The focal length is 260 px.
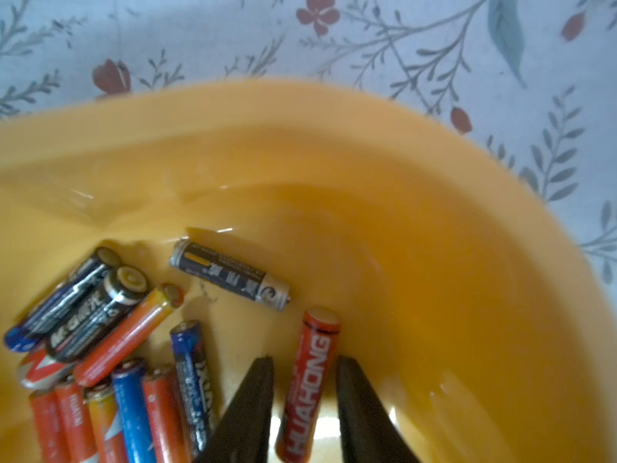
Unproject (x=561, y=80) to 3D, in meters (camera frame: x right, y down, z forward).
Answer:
(0.095, -0.053, 0.097)

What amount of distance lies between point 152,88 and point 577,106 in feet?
0.529

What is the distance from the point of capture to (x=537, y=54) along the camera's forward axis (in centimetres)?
9.7

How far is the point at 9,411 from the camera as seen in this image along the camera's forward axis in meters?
0.090

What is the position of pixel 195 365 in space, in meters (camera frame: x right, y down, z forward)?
(-0.041, 0.045, 0.093)

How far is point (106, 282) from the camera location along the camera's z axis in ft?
0.291

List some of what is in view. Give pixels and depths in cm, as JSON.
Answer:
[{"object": "blue battery", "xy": [194, 368], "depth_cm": 9.3}, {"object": "batteries", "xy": [118, 360], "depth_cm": 9.2}]

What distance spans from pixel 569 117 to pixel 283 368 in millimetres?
140

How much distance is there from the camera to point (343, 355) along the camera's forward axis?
10.0 cm

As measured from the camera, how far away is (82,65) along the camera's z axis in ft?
0.319

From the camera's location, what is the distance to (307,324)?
9.3 cm

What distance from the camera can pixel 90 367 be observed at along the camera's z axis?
9.0 cm

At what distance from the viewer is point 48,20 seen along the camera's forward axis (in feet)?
0.315

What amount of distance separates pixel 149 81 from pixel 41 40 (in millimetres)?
45

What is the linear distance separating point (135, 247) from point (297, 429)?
0.281 feet
